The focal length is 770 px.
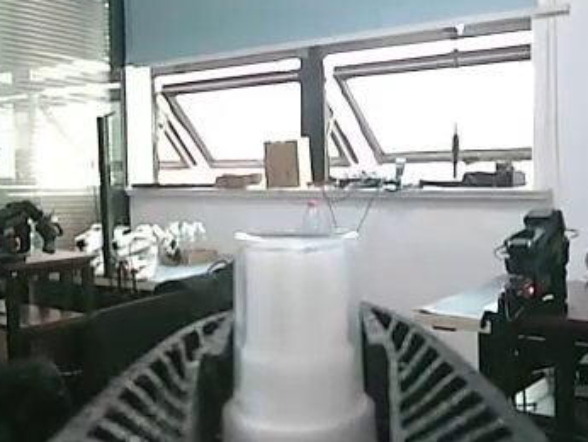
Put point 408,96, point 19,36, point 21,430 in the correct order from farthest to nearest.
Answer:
point 19,36 → point 408,96 → point 21,430

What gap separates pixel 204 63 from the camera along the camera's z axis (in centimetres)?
281.6

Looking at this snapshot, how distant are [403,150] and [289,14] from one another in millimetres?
624

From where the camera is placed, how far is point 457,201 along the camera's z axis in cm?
222.3

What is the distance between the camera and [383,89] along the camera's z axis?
2.398 metres

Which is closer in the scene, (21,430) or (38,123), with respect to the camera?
(21,430)

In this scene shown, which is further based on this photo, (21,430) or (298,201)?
(298,201)

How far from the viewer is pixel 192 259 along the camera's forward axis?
2449 mm

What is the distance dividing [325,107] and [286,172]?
25.1cm

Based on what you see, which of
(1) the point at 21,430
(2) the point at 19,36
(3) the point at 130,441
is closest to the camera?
(3) the point at 130,441

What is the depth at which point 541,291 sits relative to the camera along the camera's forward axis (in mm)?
1299

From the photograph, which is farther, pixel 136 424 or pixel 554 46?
pixel 554 46

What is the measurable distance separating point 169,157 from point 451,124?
1.175 metres

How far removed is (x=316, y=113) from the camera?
253.8 centimetres

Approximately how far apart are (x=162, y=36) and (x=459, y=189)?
4.473 feet

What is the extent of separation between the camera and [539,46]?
81.30 inches

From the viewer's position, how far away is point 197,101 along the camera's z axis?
112.73 inches

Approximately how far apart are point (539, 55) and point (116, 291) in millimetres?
1357

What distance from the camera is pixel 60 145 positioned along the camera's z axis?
2910 mm

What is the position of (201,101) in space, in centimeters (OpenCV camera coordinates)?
(-34.1, -44.3, 285.7)

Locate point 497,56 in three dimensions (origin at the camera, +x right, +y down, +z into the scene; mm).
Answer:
(581, -470, 2158)

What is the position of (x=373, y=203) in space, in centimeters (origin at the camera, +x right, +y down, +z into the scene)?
(24.7, -5.6, 239.3)

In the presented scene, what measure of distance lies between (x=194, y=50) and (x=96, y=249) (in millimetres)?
896
